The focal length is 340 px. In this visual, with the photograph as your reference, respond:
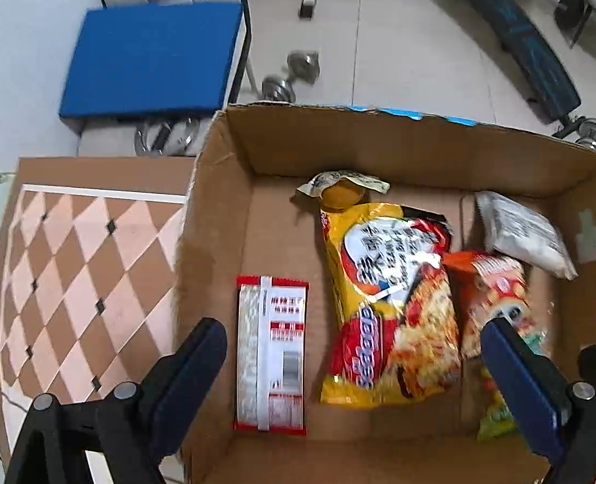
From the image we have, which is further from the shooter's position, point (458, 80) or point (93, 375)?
point (458, 80)

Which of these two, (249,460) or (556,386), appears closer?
(556,386)

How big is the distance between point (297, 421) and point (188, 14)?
77.2 cm

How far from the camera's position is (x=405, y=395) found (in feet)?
0.744

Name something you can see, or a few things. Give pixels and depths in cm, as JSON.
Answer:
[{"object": "cardboard box", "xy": [219, 204], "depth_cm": 22.6}, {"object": "yellow noodle bag", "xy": [391, 307], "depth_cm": 23.0}, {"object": "wrapped bun", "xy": [342, 188], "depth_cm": 24.9}, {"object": "gray packet", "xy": [524, 234], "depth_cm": 22.0}]

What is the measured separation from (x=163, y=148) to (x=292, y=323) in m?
0.534

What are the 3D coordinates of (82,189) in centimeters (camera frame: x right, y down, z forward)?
(-24.5, -5.4, 31.5)

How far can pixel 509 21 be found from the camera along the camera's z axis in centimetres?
107.9

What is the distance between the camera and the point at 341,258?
0.244m

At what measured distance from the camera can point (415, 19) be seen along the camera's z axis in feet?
4.178

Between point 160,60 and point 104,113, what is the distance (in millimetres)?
167

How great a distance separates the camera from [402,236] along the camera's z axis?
24.9 cm

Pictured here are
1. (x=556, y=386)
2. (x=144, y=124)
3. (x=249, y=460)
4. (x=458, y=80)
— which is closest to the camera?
(x=556, y=386)

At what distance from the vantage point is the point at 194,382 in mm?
87

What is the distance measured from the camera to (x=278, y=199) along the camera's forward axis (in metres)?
0.288

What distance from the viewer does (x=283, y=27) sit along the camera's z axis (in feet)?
4.182

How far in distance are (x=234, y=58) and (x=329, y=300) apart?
0.608 metres

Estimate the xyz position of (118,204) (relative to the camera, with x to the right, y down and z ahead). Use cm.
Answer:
(-18.8, -3.6, 30.8)
